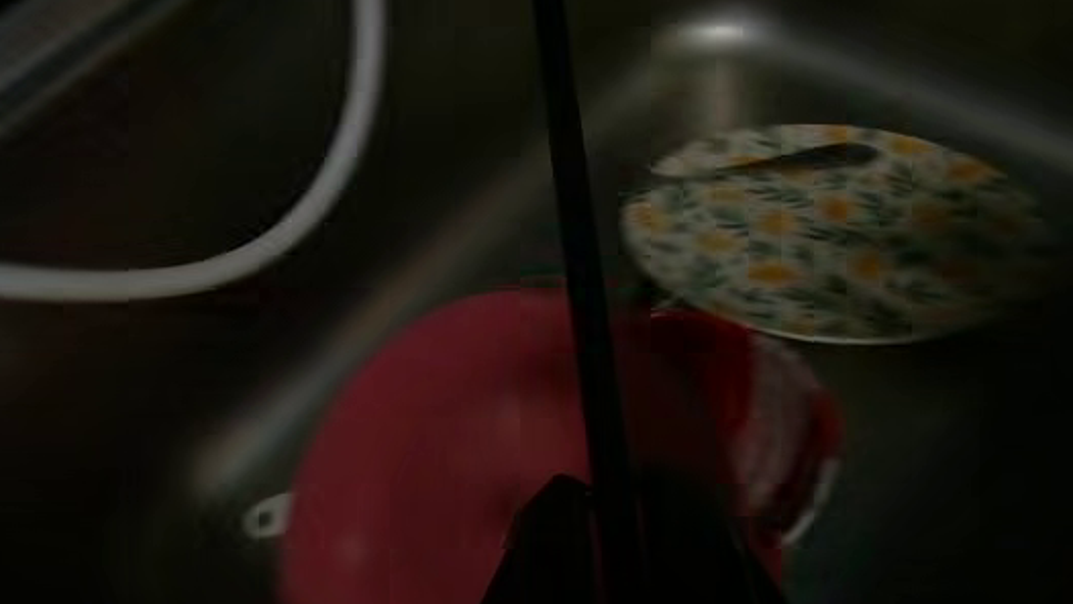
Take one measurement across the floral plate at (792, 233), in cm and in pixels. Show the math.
Actual size ≈ 18.7 cm
Endpoints: (625, 233), (1051, 233)
Apparent size = 1051 - 625 = 426 px
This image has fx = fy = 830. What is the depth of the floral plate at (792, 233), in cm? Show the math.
Distance = focal length · actual size / apparent size = 830 · 18.7 / 426 = 36.4 cm
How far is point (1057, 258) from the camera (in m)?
0.356
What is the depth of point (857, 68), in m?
0.435
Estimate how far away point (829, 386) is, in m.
0.336
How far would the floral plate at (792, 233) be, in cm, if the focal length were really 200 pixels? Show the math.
Distance = focal length · actual size / apparent size = 200 · 18.7 / 426 = 8.8 cm
